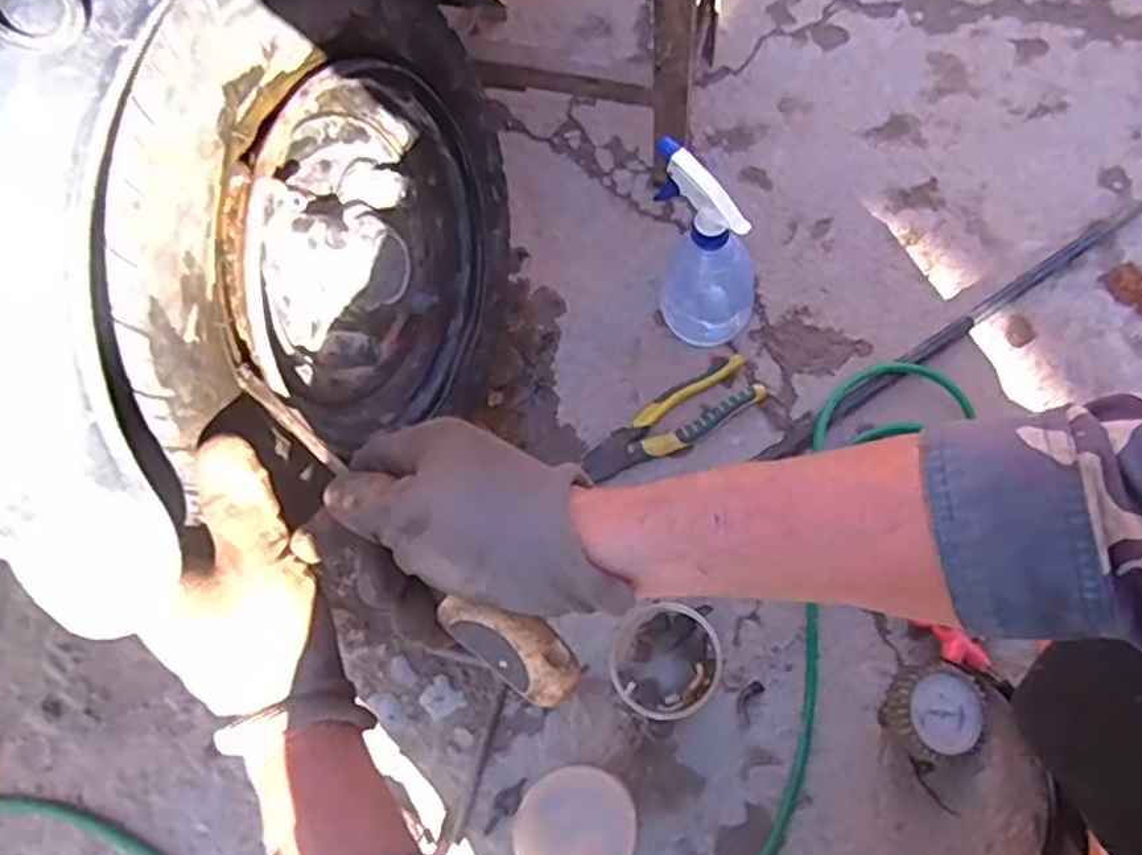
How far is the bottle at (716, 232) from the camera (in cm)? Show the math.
Opposite edges: (689, 150), (696, 347)
True span: about 16.9 cm
Apparent span = sqrt((696 - 689)^2 + (347 - 150)^2) = 197 px
Focal length: about 750 px
Distance from the camera = focal length * true span / apparent span = 750 * 16.9 / 197 = 64.3 cm
